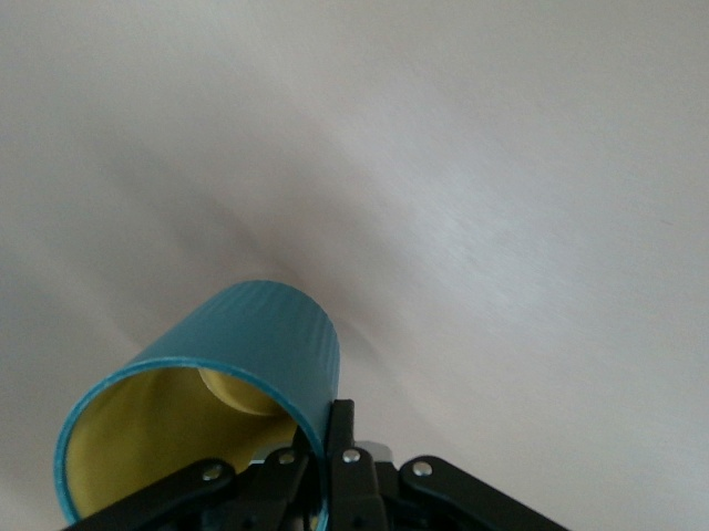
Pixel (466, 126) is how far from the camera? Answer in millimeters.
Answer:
232 millimeters.
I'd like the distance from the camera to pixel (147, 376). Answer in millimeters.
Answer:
170 millimeters.
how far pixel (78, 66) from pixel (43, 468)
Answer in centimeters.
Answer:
24.4 centimeters.
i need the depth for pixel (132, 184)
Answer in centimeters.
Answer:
24.1 centimeters.
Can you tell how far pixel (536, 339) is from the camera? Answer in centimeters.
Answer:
24.7 centimeters.
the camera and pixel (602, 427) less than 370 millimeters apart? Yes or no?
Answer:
Yes.
